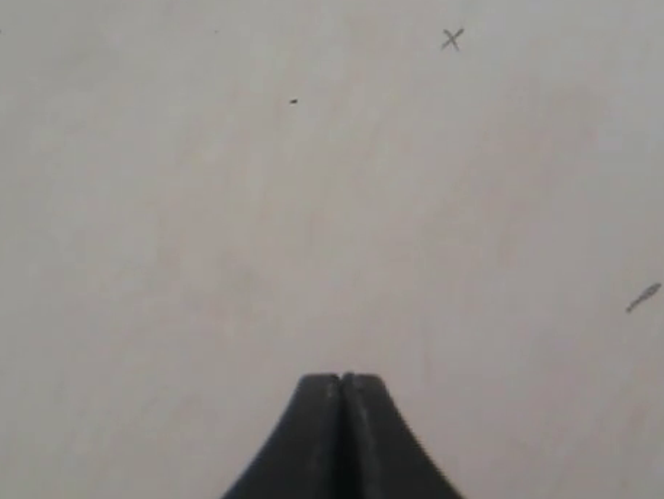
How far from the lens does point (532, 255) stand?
9.18 inches

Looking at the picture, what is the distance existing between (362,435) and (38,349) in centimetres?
18.3

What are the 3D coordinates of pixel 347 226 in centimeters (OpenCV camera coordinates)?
(0.5, -0.8, 24.1)

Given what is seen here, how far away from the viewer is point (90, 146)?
0.831 feet

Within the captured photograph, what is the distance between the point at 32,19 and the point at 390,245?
6.06 inches

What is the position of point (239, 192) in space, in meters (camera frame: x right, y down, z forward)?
(-0.032, -0.020, 0.246)

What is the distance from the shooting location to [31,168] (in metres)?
0.25

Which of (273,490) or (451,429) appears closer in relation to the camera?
(273,490)

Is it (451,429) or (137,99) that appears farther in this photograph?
(137,99)

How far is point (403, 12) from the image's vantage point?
9.80 inches

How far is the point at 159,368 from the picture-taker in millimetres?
240

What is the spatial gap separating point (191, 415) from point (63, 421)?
4.3 cm

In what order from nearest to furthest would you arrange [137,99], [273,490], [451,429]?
1. [273,490]
2. [451,429]
3. [137,99]

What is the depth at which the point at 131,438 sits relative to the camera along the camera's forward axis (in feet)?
0.78

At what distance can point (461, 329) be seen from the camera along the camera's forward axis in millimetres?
232

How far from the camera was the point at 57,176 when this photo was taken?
0.25 meters

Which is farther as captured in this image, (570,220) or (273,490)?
(570,220)

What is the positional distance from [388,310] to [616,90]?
0.346 ft

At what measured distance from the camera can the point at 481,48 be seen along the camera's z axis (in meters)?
0.24

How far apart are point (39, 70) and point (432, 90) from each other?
0.14 metres

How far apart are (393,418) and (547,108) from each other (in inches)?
6.64

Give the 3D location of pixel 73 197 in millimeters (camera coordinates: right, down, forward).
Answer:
(-90, -18, 251)

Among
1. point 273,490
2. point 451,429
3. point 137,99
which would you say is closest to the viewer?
point 273,490
